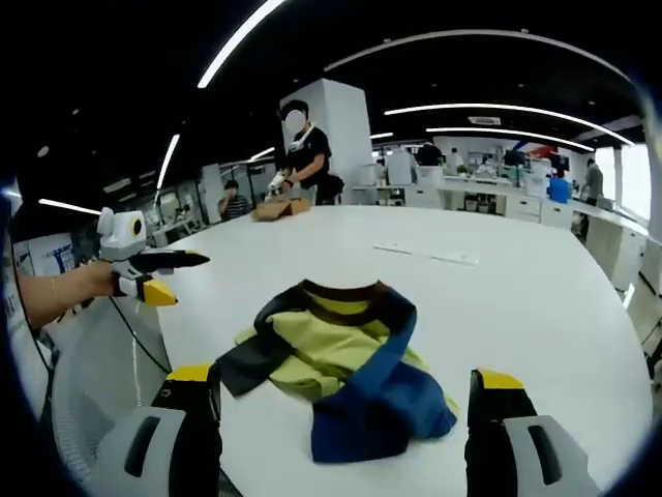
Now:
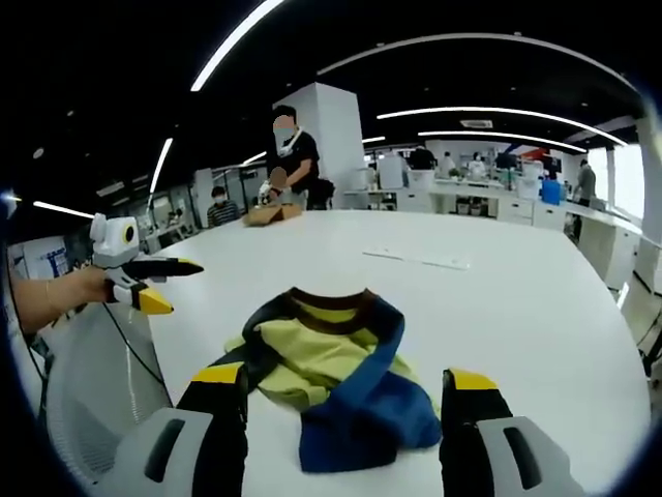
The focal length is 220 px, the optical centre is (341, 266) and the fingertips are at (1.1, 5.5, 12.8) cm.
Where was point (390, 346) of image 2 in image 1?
[402, 337]
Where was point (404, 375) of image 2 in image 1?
[416, 365]
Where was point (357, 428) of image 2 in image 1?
[371, 417]
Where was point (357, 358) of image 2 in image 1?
[369, 349]
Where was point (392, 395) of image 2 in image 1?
[404, 384]
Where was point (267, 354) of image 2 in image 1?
[278, 346]
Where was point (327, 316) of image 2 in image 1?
[338, 308]
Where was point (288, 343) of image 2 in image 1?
[300, 334]
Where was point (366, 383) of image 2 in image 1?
[379, 373]
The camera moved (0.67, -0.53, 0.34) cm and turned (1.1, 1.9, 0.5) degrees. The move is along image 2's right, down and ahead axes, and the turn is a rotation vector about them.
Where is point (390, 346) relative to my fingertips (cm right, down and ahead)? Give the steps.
Same point in image 1: (402, 337)
Lens distortion: small
Without the rotation = (402, 337) rotated by (-1.1, -1.9, -0.5) degrees = (395, 341)
Parallax in x = 395 − 390 = 5 px, too small to triangulate
Estimated depth ≈ 19.5 cm
Right of the camera ≈ 4.7 cm
Down from the camera ≈ 7.6 cm
Offset = (right, down, depth) − fingertips = (4.7, 7.6, 19.5) − (1.1, 5.5, 12.8) = (3.6, 2.1, 6.7) cm
Between the fingers? no
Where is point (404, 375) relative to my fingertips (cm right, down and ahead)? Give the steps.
Same point in image 1: (416, 365)
Lens distortion: too large to triangulate
Estimated depth ≈ 22.2 cm
Right of the camera ≈ 7.3 cm
Down from the camera ≈ 12.5 cm
Offset = (right, down, depth) − fingertips = (7.3, 12.5, 22.2) − (1.1, 5.5, 12.8) = (6.2, 7.0, 9.4) cm
Between the fingers? no
